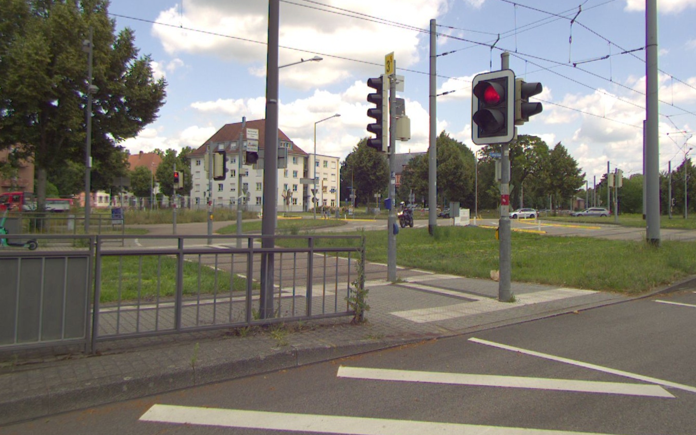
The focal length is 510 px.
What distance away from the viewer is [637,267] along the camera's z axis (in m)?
9.42

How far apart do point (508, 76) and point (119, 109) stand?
2571 cm

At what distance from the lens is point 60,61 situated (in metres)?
21.1

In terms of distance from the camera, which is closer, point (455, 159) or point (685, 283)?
point (685, 283)

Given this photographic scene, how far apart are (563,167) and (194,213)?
6023cm

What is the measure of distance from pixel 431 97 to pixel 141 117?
15363mm

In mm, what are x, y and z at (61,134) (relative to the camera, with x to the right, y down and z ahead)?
(-14354, -3984, 24703)

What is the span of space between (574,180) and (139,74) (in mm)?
70312

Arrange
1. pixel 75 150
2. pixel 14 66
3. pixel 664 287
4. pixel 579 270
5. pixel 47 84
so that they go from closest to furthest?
pixel 664 287
pixel 579 270
pixel 14 66
pixel 47 84
pixel 75 150

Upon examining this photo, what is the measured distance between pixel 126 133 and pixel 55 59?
16.5ft

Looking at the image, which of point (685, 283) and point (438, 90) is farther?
point (438, 90)

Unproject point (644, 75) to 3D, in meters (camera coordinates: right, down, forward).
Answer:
(8.33, -3.84, 14.47)

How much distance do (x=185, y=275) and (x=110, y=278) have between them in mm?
1281

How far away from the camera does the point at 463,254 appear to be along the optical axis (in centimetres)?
1362

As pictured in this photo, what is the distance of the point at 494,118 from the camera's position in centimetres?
713

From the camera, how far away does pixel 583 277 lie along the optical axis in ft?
29.4

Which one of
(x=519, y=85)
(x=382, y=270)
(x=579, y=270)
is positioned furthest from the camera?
(x=382, y=270)

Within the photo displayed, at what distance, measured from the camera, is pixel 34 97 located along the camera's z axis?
21.7 metres

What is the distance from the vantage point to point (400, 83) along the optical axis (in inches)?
390

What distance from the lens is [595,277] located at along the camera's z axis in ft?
28.7

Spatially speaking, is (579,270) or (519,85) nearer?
(519,85)

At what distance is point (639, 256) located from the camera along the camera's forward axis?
437 inches

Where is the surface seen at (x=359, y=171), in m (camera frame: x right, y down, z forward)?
(1.71, -6.79, 77.54)
